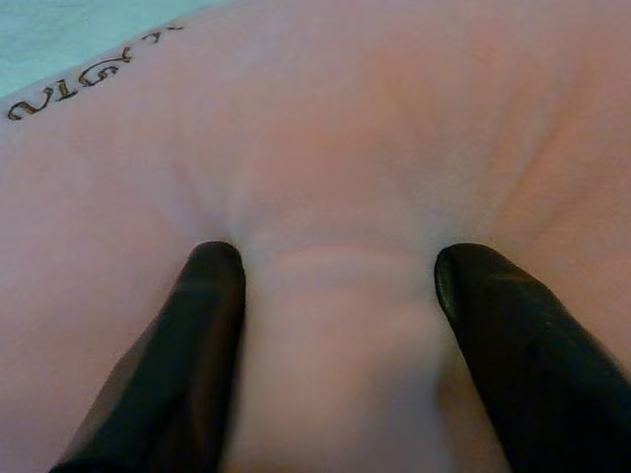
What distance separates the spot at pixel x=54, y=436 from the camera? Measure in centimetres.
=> approximately 7.9 centimetres
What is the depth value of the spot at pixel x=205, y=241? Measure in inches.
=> approximately 3.7 inches
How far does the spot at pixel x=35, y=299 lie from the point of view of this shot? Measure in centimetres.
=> approximately 9.4 centimetres
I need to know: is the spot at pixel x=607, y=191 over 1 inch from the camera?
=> yes
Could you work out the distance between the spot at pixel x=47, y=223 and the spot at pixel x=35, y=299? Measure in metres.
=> approximately 0.020 metres
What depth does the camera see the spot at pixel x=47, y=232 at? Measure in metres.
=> approximately 0.101 metres
